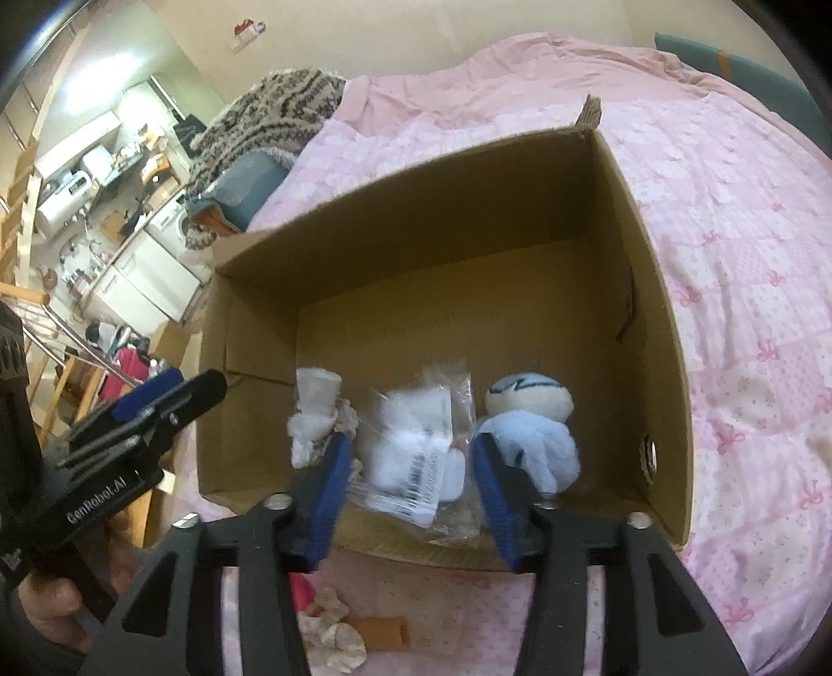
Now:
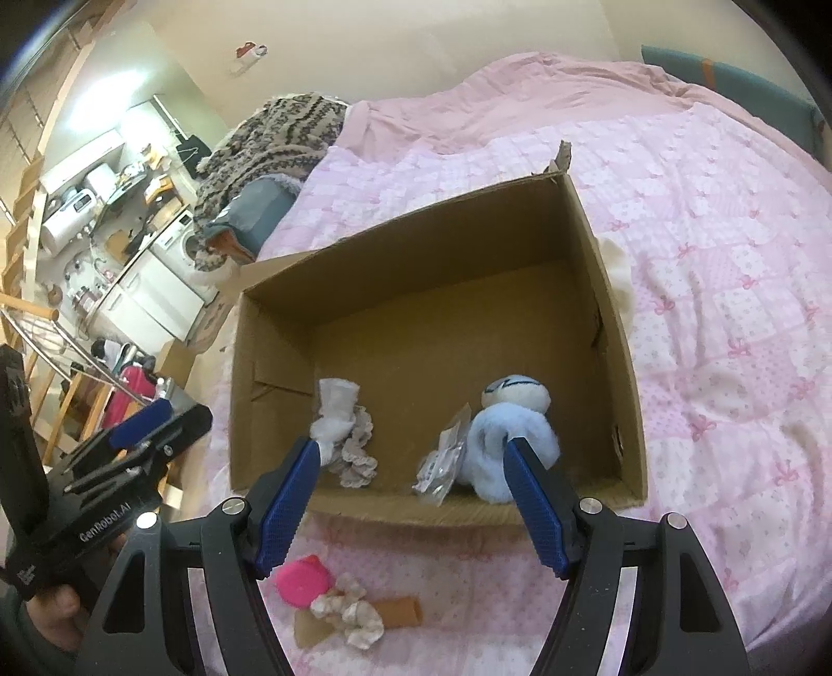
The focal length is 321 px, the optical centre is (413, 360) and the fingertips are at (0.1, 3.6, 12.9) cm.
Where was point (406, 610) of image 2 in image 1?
[391, 633]
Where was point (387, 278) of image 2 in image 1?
[378, 251]
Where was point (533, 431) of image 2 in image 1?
[553, 447]
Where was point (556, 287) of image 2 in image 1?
[576, 267]
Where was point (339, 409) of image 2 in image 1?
[318, 403]
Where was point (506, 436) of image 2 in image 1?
[521, 454]
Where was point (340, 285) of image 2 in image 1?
[322, 258]
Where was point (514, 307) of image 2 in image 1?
[525, 289]
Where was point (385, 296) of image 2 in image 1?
[375, 273]
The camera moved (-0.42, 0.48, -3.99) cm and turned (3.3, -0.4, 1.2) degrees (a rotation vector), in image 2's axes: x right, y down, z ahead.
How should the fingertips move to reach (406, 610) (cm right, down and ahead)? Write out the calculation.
In image 1: (391, 633)
Lens distortion: too large to triangulate
Estimated depth ≈ 17.8 cm
Right of the camera ≈ -0.5 cm
Down from the camera ≈ 17.9 cm
Offset = (right, down, depth) - fingertips = (-0.5, 17.9, 17.8) - (0.1, 3.6, 12.9) = (-0.6, 14.3, 4.9) cm
Is that point where the fingertips would close? no
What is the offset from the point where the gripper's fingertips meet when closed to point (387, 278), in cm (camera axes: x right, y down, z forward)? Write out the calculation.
In image 1: (378, 251)
Lens distortion: small
Without the rotation = (378, 251) rotated by (-3.3, 0.4, -1.2) degrees = (379, 272)
Shift in x = 379 - 387 = -8 px, too small to triangulate
Estimated depth ≈ 26.5 cm
Right of the camera = (x - centre x) * depth / focal length = (387 - 413) * 26.5 / 321 = -2.1 cm
Down from the camera = (y - centre y) * depth / focal length = (278 - 360) * 26.5 / 321 = -6.8 cm
Offset = (right, down, depth) - fingertips = (-2.1, -6.8, 26.5) - (0.1, 3.6, 12.9) = (-2.2, -10.4, 13.6) cm
Is that point where the fingertips would close? no
